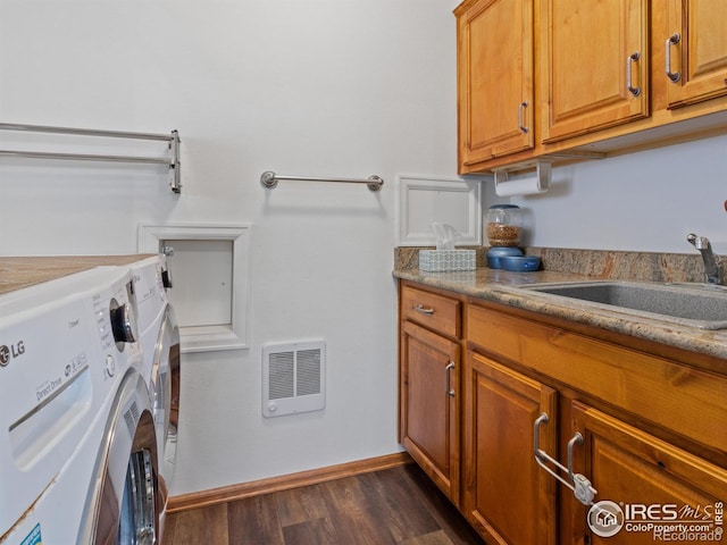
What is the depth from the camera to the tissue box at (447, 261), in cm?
176.7
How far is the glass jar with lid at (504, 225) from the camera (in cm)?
189.6
